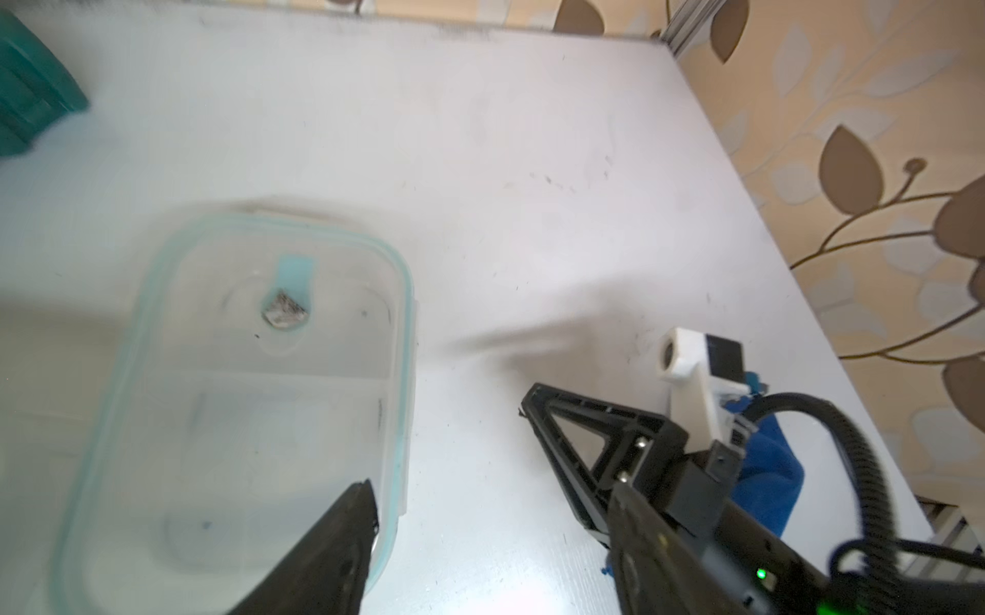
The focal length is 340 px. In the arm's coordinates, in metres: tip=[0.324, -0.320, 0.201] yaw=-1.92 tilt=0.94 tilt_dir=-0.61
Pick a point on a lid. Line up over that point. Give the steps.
Lid: at (261, 395)
Where the gripper would land: (410, 484)
Gap right in the image ≈ -0.106 m
Gap up in the image ≈ 0.053 m
Image right, in the arm's axes = (cos(yaw), sin(yaw)) = (cos(-1.92), sin(-1.92)) = (-0.342, -0.940)
Image up, in the arm's axes = (-sin(yaw), cos(yaw)) = (0.940, -0.342)
Move = gap right * image right + gap up * image up = -0.106 * (-0.342, -0.940) + 0.053 * (0.940, -0.342) = (0.086, 0.082) m
New position = tip + move = (0.324, -0.320) + (0.086, 0.082) = (0.410, -0.238) m
Distance to move = sqrt(0.086^2 + 0.082^2) = 0.119 m
Lined up already (within 0.02 m)? 0.119 >= 0.02, so no
